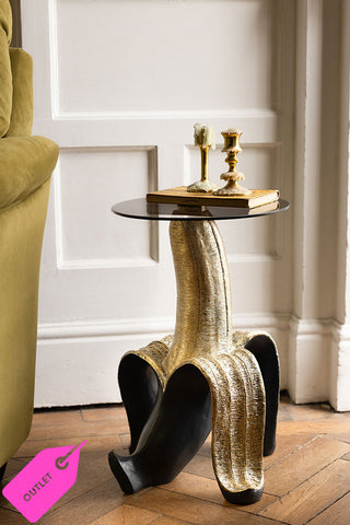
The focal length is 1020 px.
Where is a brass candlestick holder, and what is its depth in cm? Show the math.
Position in the image: (203, 146)
Edge pixels: (202, 190), (205, 126)
Size in the image = sqrt((205 - 202)^2 + (190 - 126)^2) = 64 px
True size: about 14.7 cm
Distance = focal length * true size / size in the image = 1020 * 14.7 / 64 = 234.3 cm
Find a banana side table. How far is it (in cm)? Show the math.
Position in the image: (200, 370)
Edge pixels: (198, 208), (229, 501)
Size in the image = sqrt((229 - 198)^2 + (501 - 208)^2) = 295 px
True size: about 66.5 cm
Distance = focal length * true size / size in the image = 1020 * 66.5 / 295 = 229.9 cm
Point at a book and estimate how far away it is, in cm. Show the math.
Position in the image: (212, 198)
Edge pixels: (147, 197), (278, 198)
Size in the image = sqrt((278 - 147)^2 + (198 - 197)^2) = 131 px
True size: about 29.3 cm
Distance = focal length * true size / size in the image = 1020 * 29.3 / 131 = 228.1 cm
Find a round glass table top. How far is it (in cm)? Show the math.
Position in the image: (190, 211)
Edge pixels: (112, 209), (287, 209)
Size in the image = 287 - 112 = 175 px
True size: about 37.6 cm
Distance = focal length * true size / size in the image = 1020 * 37.6 / 175 = 219.2 cm
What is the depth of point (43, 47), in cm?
270.5
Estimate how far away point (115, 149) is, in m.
2.789
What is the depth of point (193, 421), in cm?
230.7
